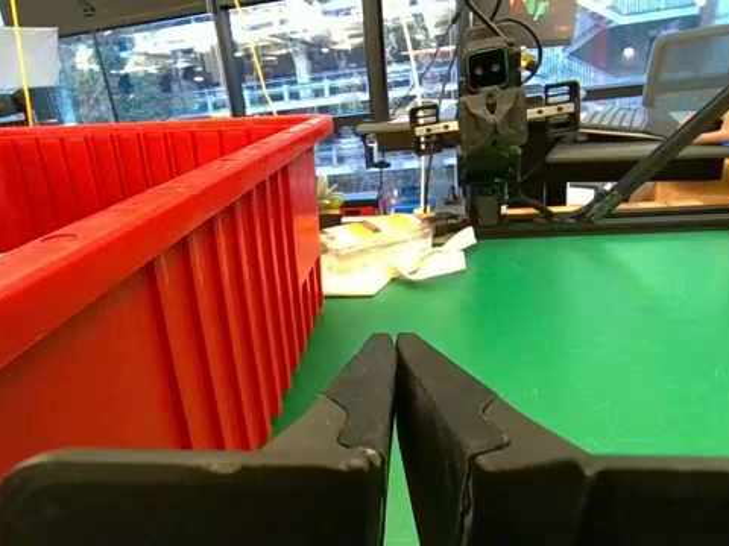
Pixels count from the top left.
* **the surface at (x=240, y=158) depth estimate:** 24.0 cm.
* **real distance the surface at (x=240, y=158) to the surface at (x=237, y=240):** 4.1 cm.
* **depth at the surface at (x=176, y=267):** 18.2 cm.
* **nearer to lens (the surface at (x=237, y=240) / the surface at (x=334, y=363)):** The surface at (x=237, y=240).
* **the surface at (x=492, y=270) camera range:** 62.3 cm.
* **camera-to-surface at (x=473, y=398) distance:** 7.6 cm.
